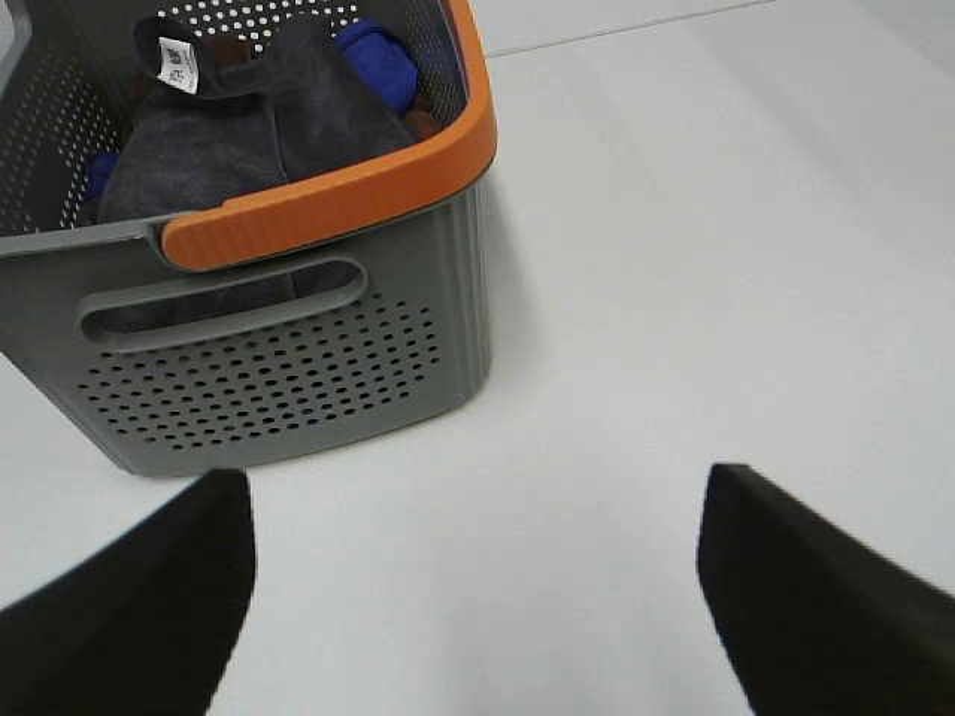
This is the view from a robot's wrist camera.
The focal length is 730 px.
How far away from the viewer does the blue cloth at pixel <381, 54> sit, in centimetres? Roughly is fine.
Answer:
Close to 55 centimetres.
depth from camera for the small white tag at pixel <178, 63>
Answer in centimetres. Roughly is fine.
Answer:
It's 48 centimetres away.
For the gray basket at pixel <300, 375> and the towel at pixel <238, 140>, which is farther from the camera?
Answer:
The farther one is the towel.
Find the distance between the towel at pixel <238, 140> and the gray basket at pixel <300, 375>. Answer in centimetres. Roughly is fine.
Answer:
Roughly 20 centimetres in a straight line.
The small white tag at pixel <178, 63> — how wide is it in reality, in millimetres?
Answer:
24 millimetres wide.
